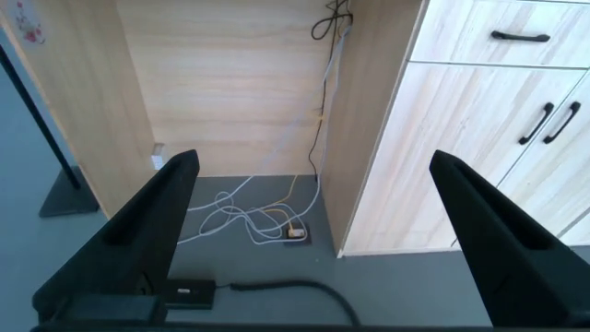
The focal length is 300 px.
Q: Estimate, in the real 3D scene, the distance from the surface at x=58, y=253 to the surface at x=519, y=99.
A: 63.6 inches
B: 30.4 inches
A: A
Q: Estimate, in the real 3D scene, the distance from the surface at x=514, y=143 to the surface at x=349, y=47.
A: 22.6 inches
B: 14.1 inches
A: A
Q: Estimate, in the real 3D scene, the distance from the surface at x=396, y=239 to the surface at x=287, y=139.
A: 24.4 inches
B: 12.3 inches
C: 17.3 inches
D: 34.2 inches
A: A
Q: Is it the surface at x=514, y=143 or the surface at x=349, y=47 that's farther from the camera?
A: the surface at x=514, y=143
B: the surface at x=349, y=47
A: B
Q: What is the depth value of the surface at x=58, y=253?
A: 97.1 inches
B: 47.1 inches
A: B
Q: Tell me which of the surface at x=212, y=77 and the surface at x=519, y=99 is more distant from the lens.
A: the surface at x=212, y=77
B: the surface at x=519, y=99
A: A
